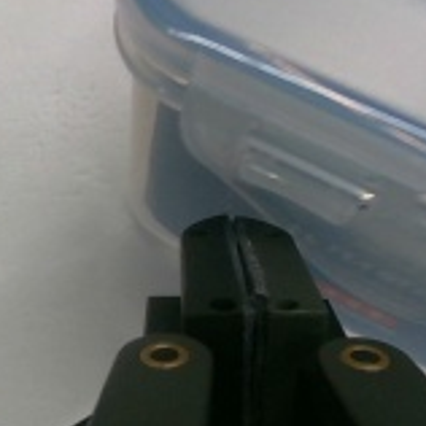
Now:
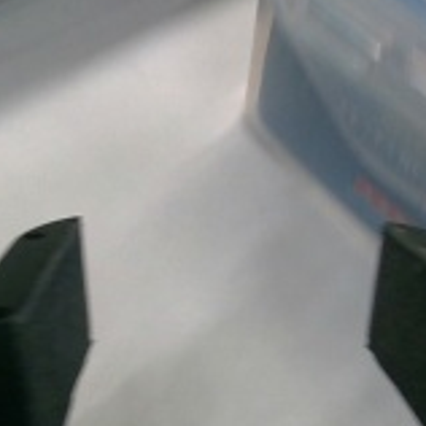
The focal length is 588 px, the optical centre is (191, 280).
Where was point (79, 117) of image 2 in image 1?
out of view
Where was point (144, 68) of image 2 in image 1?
out of view
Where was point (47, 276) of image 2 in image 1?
on the gripper
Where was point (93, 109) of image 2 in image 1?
out of view
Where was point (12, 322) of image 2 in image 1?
on the gripper
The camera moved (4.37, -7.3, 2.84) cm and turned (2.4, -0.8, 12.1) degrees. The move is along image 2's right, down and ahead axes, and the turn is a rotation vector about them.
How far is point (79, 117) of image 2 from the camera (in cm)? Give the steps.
Match in image 1: out of view, so can't triangulate
Depth by eye: about 17.5 cm
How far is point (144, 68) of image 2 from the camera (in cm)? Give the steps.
Match in image 1: out of view, so can't triangulate
Depth by eye: about 18.6 cm
